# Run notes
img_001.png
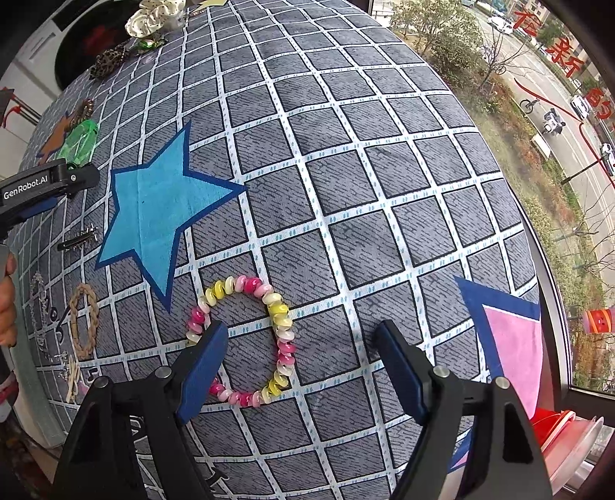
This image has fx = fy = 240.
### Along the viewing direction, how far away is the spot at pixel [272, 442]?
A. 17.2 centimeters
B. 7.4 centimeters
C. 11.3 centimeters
C.

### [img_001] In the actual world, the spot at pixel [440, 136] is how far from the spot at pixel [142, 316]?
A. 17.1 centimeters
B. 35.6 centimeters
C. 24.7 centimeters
C.

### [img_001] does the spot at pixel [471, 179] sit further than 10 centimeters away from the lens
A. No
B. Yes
B.

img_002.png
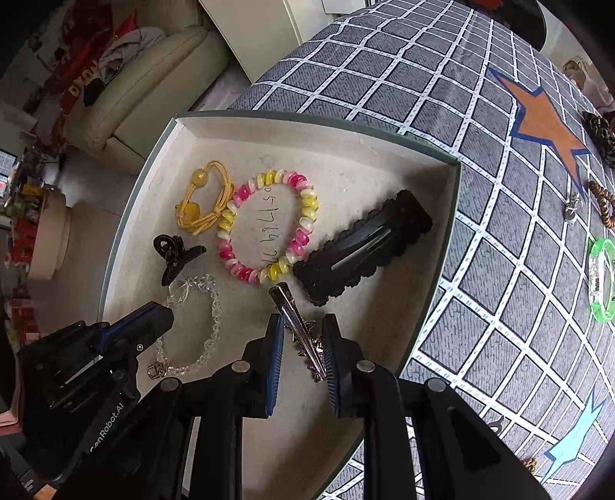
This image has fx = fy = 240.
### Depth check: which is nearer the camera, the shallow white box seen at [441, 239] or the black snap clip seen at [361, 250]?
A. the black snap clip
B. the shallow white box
B.

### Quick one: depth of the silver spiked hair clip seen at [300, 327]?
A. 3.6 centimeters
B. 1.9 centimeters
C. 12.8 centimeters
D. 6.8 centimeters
C.

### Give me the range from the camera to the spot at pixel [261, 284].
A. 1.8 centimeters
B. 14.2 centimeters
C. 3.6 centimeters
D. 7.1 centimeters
B.

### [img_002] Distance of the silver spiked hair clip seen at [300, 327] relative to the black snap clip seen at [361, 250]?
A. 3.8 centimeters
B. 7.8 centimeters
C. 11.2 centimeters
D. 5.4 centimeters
D.

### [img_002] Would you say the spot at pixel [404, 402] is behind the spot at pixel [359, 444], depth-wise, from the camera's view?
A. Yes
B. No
B.

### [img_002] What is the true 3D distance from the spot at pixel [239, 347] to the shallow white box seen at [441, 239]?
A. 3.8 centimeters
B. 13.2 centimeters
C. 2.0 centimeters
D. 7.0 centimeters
B.

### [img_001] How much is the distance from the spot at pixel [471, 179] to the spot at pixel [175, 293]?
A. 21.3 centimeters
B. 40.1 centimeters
A.

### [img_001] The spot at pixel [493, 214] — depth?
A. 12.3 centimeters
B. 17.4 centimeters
A.

